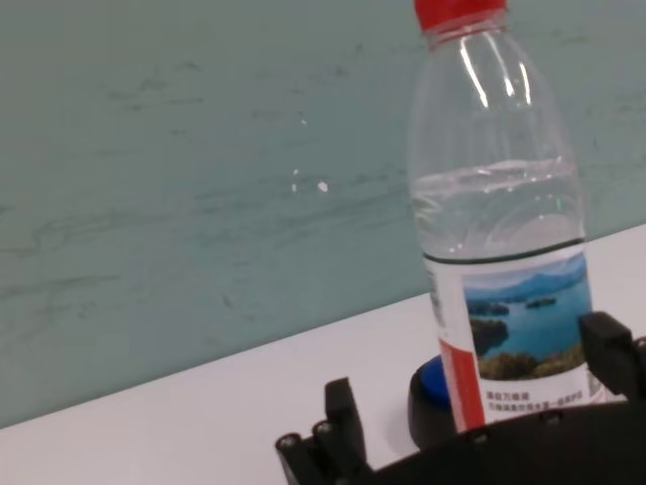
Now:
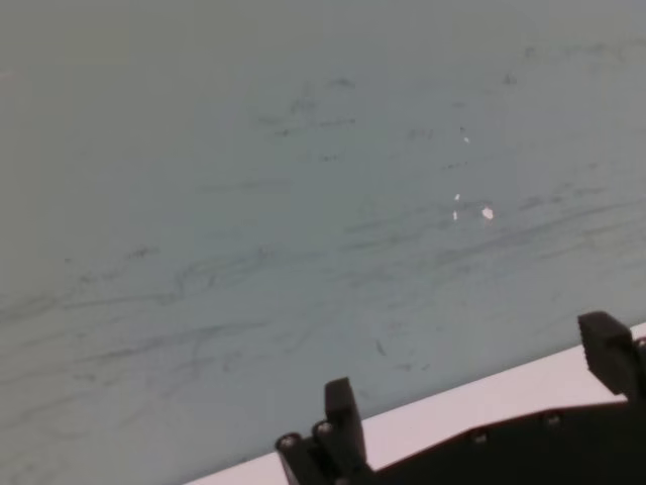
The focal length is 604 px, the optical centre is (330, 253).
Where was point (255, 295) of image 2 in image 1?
[109, 251]
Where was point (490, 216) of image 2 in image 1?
[325, 190]
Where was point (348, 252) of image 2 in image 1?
[197, 216]
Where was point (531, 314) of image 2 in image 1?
[360, 274]
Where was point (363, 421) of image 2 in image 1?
[209, 363]
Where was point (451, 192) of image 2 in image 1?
[289, 168]
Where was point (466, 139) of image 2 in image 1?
[303, 123]
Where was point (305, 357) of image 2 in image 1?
[156, 307]
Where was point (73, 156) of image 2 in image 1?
out of view
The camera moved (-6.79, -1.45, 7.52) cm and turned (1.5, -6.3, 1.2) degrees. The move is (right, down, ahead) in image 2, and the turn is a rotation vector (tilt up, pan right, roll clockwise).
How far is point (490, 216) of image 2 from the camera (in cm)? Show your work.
Same point in image 1: (325, 190)
Lens distortion: small
Corrected for the turn = (325, 190) rotated by (-1.5, 6.3, -1.2) degrees = (390, 205)
Shift in x = 390 - 490 = -100 px
Pixels from centre = 390 - 330 = 60 px
Depth = (focal length * move right - pixels from centre * move ahead) / shift = (604 * (-6.79) - 60 * 7.52) / (-100) = (-4101.16 - 451.2) / (-100) = -4552.36 / (-100) = 45.5 cm
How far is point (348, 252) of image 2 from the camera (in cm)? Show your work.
Same point in image 1: (197, 216)
Lens distortion: small
Corrected for the turn = (197, 216) rotated by (-1.5, 6.3, -1.2) degrees = (265, 234)
Shift in x = 265 - 348 = -83 px
Pixels from centre = 265 - 330 = -65 px
Depth = (focal length * move right - pixels from centre * move ahead) / shift = (604 * (-6.79) - (-65) * 7.52) / (-83) = (-4101.16 - (-488.8)) / (-83) = -3612.36 / (-83) = 43.5 cm
